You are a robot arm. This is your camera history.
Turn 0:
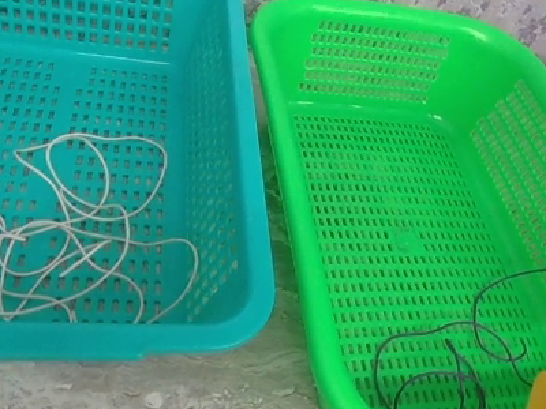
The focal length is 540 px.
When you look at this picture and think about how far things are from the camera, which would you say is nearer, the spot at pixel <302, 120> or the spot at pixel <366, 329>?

the spot at pixel <366, 329>

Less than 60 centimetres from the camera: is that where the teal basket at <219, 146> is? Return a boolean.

true

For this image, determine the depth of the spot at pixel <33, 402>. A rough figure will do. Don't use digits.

thirty centimetres

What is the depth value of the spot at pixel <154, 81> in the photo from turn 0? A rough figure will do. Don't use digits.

forty-eight centimetres

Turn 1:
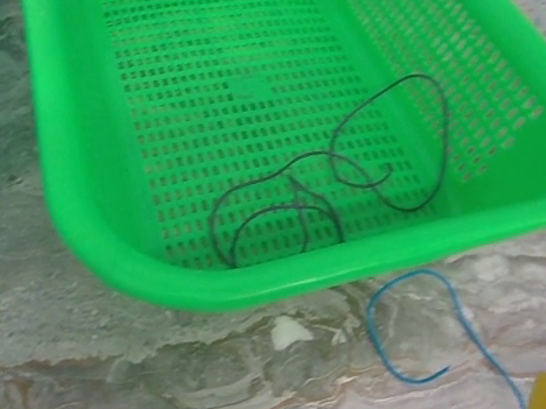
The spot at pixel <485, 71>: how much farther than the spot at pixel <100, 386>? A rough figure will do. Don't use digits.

six centimetres

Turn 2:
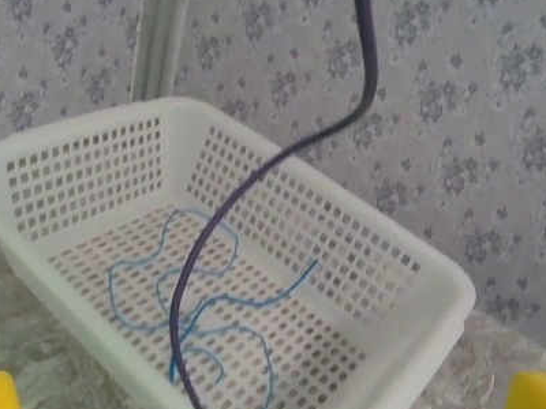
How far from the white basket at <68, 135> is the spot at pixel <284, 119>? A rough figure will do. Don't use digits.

thirty centimetres

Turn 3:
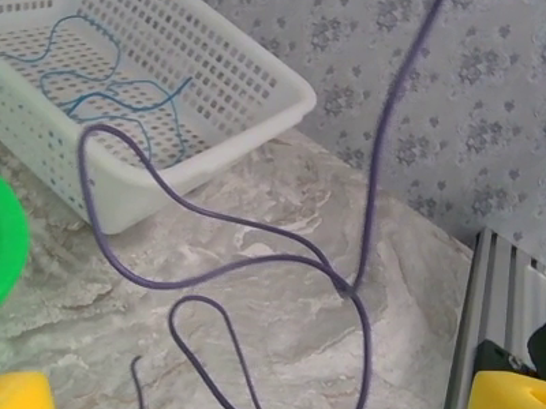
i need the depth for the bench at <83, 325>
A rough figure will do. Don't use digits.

thirty-six centimetres

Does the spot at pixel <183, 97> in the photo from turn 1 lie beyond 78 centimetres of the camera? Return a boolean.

false

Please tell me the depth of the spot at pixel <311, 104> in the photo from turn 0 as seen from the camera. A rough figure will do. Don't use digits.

fifty-one centimetres

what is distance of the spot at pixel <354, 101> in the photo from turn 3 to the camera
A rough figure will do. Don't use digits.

seventy centimetres

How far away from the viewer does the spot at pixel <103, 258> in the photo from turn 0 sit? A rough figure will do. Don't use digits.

thirty-six centimetres

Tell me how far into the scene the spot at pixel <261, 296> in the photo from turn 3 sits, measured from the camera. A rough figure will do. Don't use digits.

forty-five centimetres

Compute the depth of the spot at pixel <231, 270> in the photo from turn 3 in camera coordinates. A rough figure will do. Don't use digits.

forty-five centimetres

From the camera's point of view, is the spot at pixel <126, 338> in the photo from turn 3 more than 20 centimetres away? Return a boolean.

true

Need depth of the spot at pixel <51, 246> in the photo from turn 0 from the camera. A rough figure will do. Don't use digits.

thirty-six centimetres

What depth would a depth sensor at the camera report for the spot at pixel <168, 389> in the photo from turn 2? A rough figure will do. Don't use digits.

twenty-eight centimetres

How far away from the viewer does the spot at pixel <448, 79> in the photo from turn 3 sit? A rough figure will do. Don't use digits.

sixty-four centimetres

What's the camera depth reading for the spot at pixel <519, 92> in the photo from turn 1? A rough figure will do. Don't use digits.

thirty centimetres

